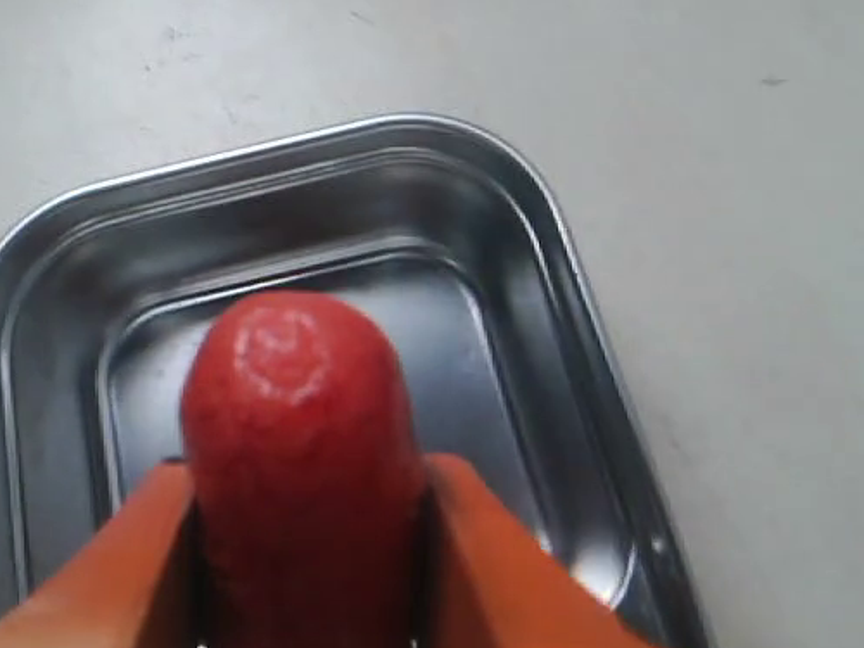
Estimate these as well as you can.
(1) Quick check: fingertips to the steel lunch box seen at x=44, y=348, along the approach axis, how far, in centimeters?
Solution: 11.0 centimeters.
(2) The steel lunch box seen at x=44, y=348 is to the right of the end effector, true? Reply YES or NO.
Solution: NO.
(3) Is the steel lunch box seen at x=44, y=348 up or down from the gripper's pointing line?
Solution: Down.
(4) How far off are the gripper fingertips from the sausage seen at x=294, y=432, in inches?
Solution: 1.7 inches.
